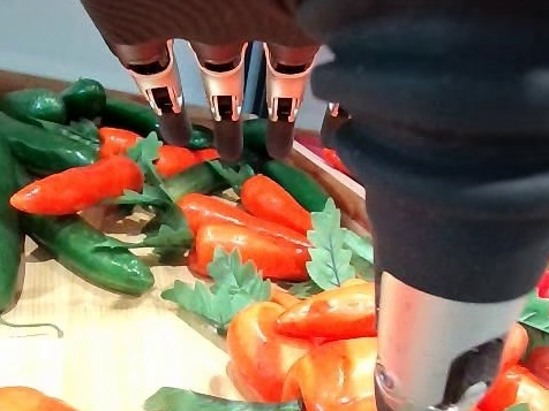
As seen in the photo, which lies farther from the camera: pixel (177, 289) or pixel (395, 73)?

Pixel (177, 289)

What depth would a depth sensor at the camera report for pixel (227, 126) in m? Roughly is fine.

0.19m

Distance from pixel (75, 129) to pixel (177, 289) in m? Roughly is fine.

0.22m

